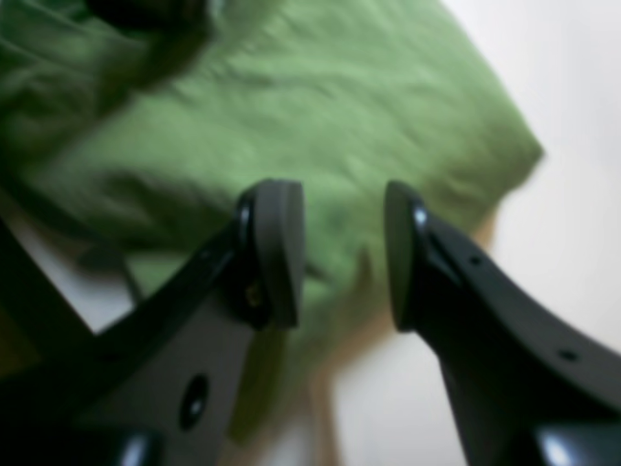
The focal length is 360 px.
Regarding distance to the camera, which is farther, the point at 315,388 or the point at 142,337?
the point at 315,388

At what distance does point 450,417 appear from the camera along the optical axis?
17.3 cm

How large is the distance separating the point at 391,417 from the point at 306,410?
42 mm

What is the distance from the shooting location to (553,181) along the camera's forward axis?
7.71 inches

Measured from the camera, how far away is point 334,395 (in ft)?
0.578

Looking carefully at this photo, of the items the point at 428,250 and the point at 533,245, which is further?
the point at 533,245

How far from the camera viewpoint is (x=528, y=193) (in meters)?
0.194

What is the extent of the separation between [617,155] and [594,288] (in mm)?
85

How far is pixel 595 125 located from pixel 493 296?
0.215 metres

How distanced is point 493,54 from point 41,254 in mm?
269

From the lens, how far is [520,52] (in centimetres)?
21.0

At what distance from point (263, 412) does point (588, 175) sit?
225 mm

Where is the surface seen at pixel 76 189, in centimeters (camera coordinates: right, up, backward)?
(-10.0, 1.9, -16.1)

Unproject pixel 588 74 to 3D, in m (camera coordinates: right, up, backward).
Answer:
(0.177, 0.101, -0.209)

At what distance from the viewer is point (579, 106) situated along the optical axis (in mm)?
205

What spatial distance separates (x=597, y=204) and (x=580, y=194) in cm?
1.2

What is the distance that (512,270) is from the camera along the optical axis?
0.187 m

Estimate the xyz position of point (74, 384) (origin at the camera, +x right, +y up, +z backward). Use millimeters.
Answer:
(-32, -21, -51)

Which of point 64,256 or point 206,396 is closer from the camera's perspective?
point 206,396

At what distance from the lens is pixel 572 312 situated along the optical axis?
183 mm

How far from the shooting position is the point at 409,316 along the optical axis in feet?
0.296
